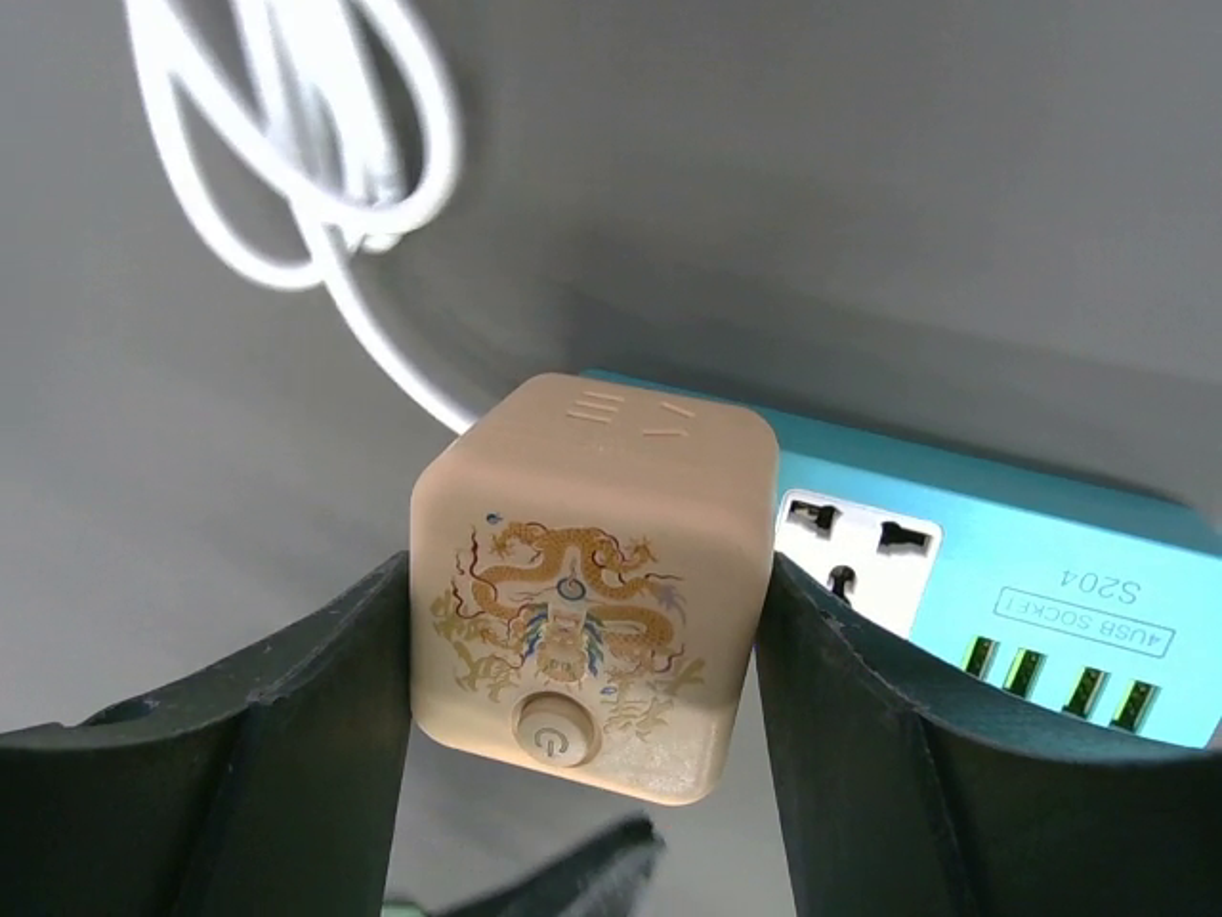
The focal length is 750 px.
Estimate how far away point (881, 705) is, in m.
0.079
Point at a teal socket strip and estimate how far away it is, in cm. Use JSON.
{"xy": [995, 554], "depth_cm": 16.2}
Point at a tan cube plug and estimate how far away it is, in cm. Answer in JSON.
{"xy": [592, 583], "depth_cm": 11.6}
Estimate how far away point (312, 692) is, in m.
0.083
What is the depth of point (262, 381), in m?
0.249
